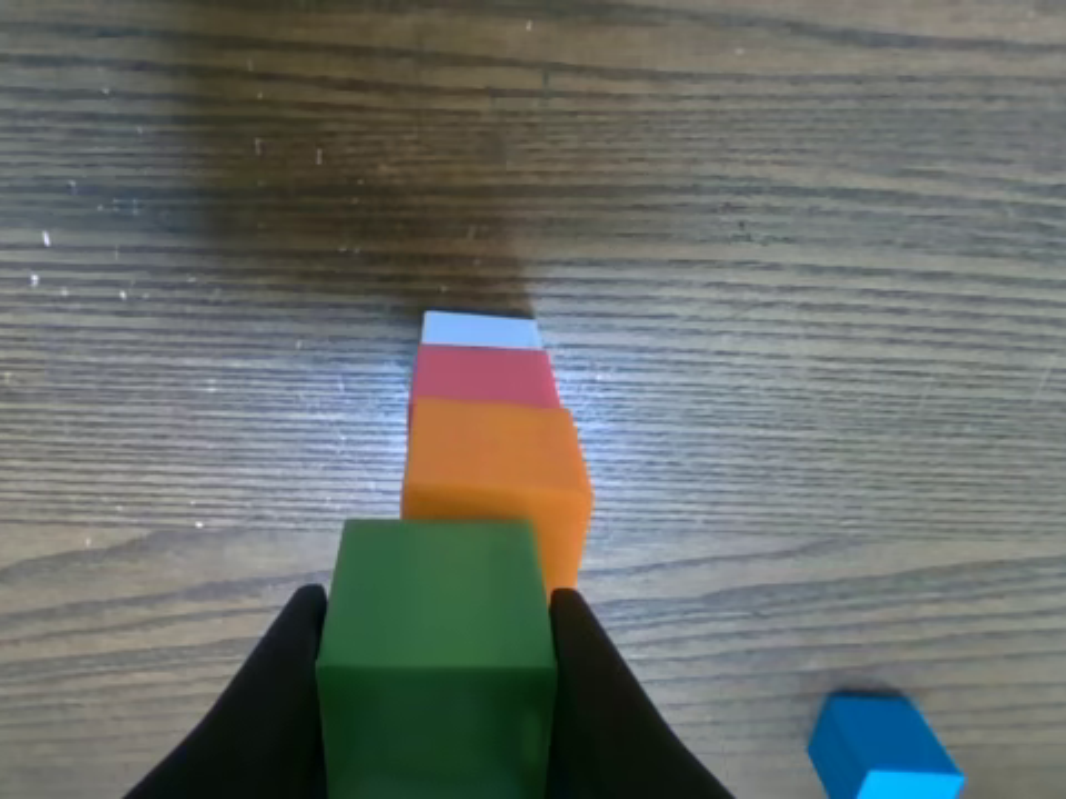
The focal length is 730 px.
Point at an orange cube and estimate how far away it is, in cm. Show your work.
Location: (496, 469)
Endpoints: (406, 483), (591, 504)
Apparent span = sqrt((591 - 406)**2 + (504 - 483)**2) = 186 px
Real span ~ 2.7 cm
Distance from the camera = focal length * real span / apparent span = 730 * 2.7 / 186 = 10.6 cm
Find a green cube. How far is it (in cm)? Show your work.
Location: (438, 669)
Endpoints: (318, 660), (554, 660)
Apparent span = 554 - 318 = 236 px
Real span ~ 2.6 cm
Distance from the camera = focal length * real span / apparent span = 730 * 2.6 / 236 = 8.0 cm
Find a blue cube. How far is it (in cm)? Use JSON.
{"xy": [882, 757], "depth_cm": 19.9}
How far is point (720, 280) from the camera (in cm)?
16.2
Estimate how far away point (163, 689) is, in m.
0.226
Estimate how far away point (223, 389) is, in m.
0.179
